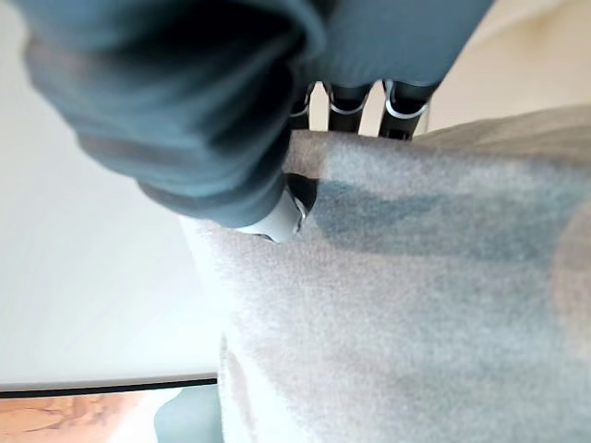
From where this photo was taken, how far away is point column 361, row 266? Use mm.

124 mm

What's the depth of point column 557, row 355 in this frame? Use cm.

10.1 cm

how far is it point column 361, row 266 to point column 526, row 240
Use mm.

59 mm

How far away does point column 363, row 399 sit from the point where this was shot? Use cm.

11.9 cm

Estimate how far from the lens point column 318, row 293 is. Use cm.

12.8 cm

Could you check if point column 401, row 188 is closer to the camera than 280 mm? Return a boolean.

true

